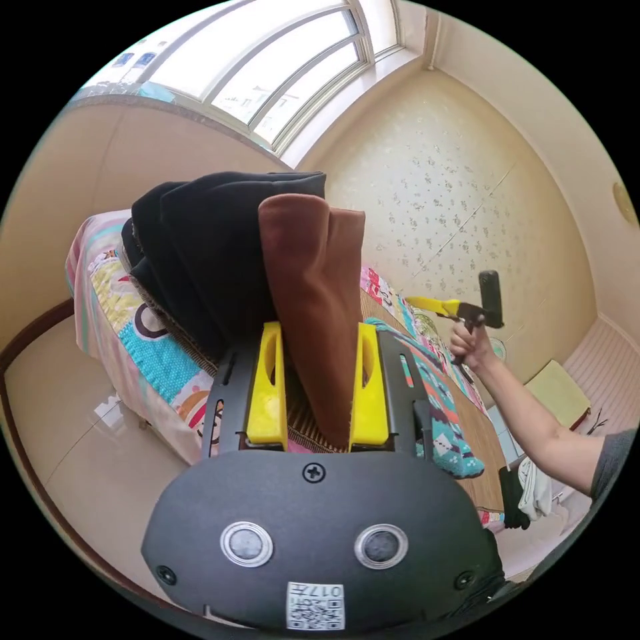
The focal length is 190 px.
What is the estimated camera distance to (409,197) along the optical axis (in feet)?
5.620

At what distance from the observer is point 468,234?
5.463ft

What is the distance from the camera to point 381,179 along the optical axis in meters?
1.708

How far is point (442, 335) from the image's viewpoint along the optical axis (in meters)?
2.201

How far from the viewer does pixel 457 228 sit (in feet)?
5.526

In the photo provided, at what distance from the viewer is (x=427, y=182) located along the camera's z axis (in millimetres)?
1567

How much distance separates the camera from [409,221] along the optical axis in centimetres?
182.7

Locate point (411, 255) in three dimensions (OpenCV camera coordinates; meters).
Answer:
(1.039, -0.842, 1.974)

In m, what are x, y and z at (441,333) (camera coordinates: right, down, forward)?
(1.550, 0.083, 2.191)

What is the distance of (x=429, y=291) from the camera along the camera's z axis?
6.775 ft

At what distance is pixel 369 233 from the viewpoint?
1996 mm

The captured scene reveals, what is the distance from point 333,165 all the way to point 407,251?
1369 millimetres

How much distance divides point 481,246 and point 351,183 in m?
1.736

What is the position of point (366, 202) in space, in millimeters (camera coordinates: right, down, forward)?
(500, -1451, 1867)

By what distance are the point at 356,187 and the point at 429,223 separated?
3.114ft
